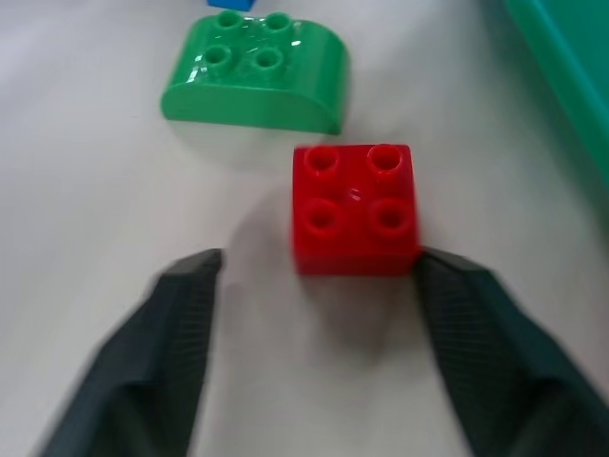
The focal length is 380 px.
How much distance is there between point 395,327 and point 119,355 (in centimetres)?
6.4

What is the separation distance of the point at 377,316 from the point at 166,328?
2.14 inches

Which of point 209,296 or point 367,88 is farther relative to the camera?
point 367,88

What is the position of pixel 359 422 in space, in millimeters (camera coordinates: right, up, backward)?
(14, -46, -88)

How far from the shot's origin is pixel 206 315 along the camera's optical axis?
3.39 inches

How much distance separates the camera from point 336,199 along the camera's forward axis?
0.302 feet

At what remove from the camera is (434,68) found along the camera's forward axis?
130 millimetres

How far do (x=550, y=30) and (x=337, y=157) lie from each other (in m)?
0.068

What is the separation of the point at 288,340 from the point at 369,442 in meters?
0.030

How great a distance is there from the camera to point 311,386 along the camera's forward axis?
92 mm

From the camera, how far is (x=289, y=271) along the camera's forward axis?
10.4cm

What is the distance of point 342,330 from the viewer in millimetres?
97

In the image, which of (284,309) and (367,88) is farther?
(367,88)

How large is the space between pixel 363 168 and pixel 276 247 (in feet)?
0.108

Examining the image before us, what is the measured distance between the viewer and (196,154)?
0.124 m

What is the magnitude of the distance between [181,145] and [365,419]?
0.322 feet

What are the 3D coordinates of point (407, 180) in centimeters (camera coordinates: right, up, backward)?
(2.6, 1.1, -9.2)

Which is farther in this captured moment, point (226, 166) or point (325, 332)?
point (226, 166)

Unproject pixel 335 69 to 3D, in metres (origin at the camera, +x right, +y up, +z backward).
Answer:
(0.011, 0.050, -0.119)

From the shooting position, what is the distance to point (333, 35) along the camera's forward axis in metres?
0.121

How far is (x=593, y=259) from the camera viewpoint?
0.331 feet
